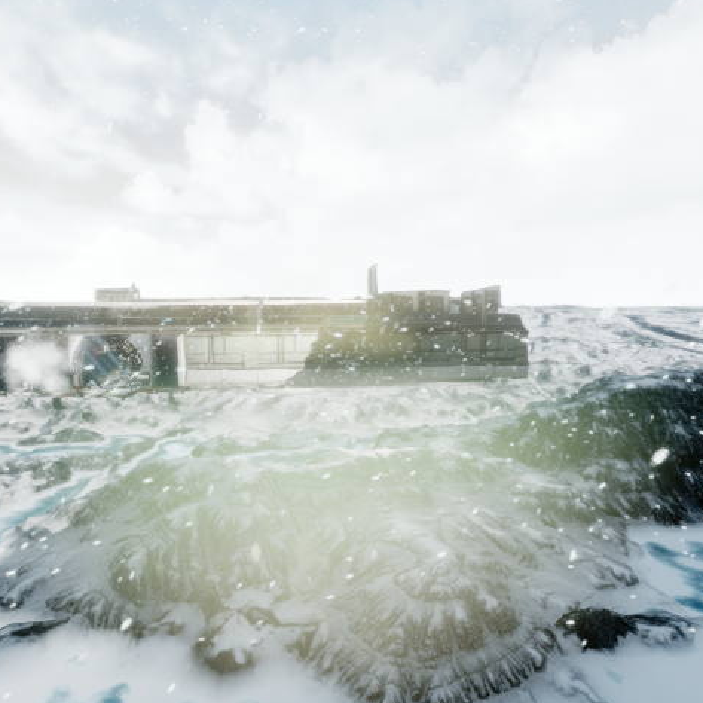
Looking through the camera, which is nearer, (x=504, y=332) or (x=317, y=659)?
(x=317, y=659)

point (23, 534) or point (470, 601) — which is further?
point (23, 534)

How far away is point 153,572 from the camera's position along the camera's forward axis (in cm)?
723

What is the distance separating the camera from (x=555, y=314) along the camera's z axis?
5012 centimetres

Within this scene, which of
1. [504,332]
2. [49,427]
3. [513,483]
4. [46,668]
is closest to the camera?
[46,668]

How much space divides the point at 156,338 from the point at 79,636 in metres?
19.0

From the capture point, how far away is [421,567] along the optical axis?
7100mm

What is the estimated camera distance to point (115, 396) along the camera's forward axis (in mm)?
22050

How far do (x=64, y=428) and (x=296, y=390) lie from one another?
1070 centimetres

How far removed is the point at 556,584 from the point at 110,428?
17.1 m

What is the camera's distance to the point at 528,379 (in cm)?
2619

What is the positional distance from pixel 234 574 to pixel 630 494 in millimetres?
9198

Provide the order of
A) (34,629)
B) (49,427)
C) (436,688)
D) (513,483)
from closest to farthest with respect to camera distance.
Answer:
1. (436,688)
2. (34,629)
3. (513,483)
4. (49,427)

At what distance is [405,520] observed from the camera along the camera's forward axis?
340 inches

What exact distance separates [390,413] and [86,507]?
13117 mm

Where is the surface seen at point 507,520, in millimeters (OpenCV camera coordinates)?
(2997, 3321, 9394)

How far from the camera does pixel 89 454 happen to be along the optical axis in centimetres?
1419

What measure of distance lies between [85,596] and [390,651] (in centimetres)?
473

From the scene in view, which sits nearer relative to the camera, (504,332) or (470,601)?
(470,601)

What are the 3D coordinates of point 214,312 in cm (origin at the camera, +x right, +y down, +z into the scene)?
(-770, -208, 2615)

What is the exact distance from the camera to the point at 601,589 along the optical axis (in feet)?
25.9

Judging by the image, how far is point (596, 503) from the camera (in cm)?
1083

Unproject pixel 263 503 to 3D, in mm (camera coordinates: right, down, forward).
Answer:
(-1659, 2860, 8720)
